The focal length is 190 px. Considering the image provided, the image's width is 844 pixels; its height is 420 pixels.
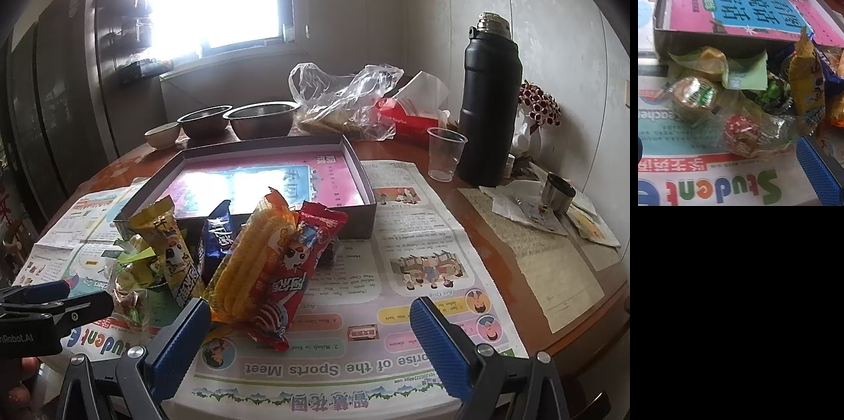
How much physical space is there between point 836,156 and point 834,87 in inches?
2.97

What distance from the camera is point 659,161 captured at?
5.16 inches

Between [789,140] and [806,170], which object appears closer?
[806,170]

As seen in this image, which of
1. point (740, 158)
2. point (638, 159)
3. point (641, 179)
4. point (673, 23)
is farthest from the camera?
point (673, 23)

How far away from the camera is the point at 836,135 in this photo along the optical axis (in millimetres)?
195

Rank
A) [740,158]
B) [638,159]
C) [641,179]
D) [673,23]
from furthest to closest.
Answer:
[673,23] > [740,158] > [641,179] > [638,159]

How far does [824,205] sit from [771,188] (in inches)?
2.96

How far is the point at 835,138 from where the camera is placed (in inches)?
7.57

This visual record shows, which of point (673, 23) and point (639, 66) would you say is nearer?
point (639, 66)

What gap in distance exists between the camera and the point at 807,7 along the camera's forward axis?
0.33m

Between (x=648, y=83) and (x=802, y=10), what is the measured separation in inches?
12.02

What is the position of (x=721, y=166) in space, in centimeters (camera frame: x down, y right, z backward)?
(5.2, -1.5, -14.5)

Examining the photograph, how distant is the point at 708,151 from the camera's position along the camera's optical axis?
14.8cm

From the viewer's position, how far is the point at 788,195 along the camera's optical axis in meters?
0.15

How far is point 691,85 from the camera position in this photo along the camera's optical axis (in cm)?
14.8

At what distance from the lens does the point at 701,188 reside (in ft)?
0.43

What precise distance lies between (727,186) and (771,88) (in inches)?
3.57

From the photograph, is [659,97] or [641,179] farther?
[659,97]

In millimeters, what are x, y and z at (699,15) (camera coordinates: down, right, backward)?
(-114, -53, -219)

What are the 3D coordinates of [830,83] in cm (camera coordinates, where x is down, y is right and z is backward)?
(-1.7, 8.8, -16.7)

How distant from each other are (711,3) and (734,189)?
242 mm

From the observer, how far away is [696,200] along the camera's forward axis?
12.5 centimetres

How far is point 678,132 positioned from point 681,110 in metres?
0.02
